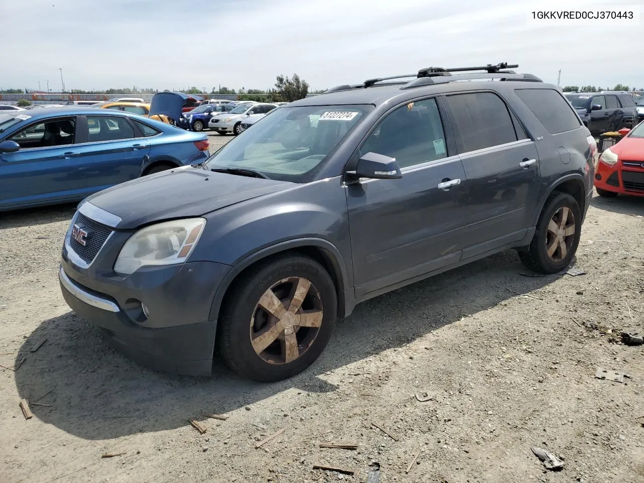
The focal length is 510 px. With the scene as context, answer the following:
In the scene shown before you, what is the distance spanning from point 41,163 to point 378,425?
6.48m

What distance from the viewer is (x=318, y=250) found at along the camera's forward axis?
333cm

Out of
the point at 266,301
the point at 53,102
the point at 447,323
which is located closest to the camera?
the point at 266,301

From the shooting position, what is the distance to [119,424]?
113 inches

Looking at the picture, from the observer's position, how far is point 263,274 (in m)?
2.99

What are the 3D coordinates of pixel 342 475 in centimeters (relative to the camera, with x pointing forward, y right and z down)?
(245, 10, 112)

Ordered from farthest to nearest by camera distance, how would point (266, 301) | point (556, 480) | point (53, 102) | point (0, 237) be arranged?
point (53, 102), point (0, 237), point (266, 301), point (556, 480)

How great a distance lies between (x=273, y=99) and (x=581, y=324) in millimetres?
45839

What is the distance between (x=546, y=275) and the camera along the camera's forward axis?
197 inches

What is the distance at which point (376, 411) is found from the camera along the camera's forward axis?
2.94 metres

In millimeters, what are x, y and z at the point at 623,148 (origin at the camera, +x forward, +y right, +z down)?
(8422, 4940, -1529)

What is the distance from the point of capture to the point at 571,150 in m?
4.92

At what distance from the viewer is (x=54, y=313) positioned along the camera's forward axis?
14.0 feet

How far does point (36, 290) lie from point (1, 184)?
2978 mm

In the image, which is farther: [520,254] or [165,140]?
[165,140]

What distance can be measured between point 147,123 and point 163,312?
20.5 ft

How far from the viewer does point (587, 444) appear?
8.61ft

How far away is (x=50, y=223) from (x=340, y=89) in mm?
4801

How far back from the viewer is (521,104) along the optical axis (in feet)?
15.4

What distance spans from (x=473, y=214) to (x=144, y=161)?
5695 mm

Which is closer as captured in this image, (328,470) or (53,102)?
(328,470)

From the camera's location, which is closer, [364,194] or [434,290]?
[364,194]

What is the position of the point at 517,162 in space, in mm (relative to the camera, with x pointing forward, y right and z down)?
(4418, 1684, -677)
